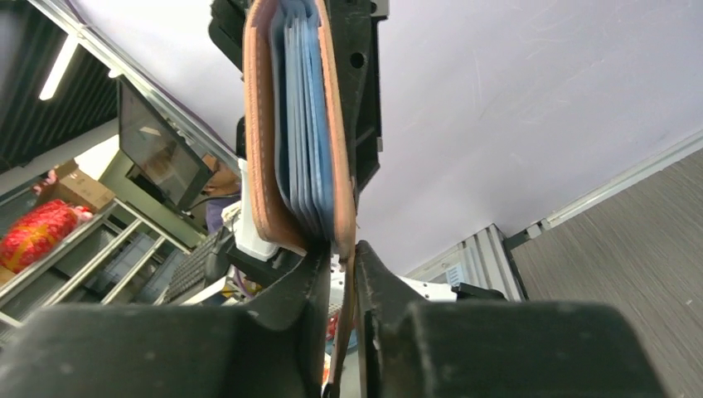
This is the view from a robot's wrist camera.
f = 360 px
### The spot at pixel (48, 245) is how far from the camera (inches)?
127.9in, roughly.

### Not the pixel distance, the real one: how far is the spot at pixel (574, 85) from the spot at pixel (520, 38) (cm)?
Roughly 12.5cm.

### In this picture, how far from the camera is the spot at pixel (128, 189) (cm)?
Looks like 415.1cm.

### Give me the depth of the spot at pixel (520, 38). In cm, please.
Somewhere near 55.9cm.

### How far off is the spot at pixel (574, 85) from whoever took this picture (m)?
Its depth is about 0.586m.

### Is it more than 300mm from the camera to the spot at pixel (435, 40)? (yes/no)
yes

